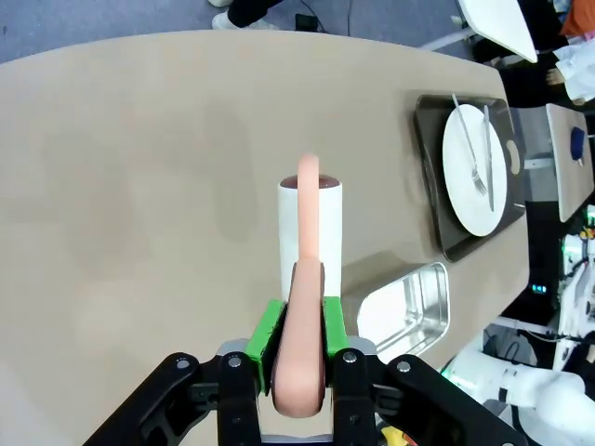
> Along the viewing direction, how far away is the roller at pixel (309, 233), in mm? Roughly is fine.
190mm
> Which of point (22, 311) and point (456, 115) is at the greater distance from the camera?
point (456, 115)
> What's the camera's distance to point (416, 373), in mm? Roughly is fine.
98mm
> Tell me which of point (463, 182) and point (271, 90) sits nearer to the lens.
point (271, 90)
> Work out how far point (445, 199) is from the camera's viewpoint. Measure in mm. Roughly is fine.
559mm
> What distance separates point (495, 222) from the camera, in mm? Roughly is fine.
624mm
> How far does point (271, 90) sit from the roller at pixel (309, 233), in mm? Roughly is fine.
268mm
